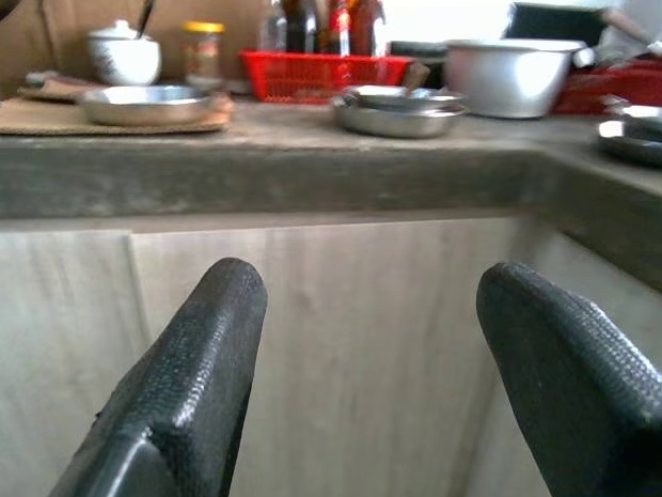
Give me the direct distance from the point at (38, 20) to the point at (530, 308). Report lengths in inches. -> 40.7 inches.
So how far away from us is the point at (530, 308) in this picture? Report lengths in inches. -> 3.2 inches.
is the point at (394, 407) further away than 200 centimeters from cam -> No.
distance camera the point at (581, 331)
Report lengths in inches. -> 2.7 inches.
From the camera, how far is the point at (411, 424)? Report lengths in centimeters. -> 69.2 centimeters.
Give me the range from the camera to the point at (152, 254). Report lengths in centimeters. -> 48.0 centimeters.
